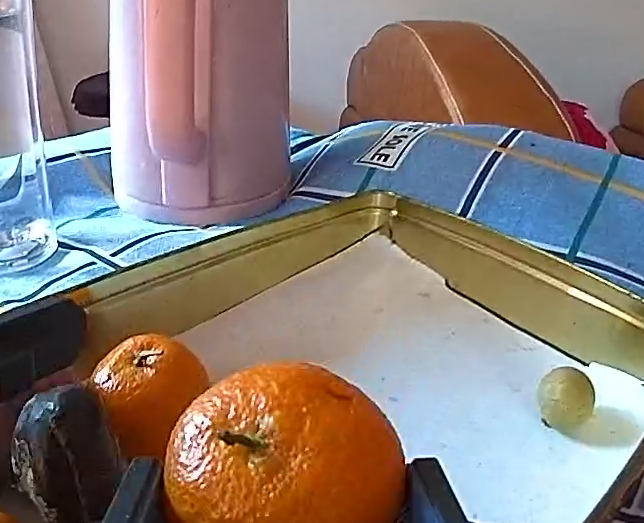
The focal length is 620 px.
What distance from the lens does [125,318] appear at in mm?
250

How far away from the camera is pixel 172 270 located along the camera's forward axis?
0.855 feet

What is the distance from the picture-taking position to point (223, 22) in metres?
0.36

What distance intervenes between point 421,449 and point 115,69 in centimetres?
32.9

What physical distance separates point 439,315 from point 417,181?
13.6 centimetres

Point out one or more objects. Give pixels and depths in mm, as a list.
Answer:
- gold tin tray (564, 292): 276 mm

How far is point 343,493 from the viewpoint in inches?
3.82

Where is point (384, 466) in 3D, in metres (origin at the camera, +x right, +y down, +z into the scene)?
(0.011, 0.036, 0.104)

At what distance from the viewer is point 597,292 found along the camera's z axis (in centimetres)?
26.3

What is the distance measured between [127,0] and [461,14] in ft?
7.30

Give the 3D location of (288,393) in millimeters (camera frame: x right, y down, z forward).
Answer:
(-6, 23, 107)

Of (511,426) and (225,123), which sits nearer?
(511,426)

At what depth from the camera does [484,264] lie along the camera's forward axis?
0.31 m

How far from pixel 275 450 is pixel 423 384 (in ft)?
0.55

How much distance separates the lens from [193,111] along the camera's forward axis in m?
0.34

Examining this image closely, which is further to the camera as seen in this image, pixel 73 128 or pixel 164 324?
pixel 73 128

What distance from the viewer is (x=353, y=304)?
306mm
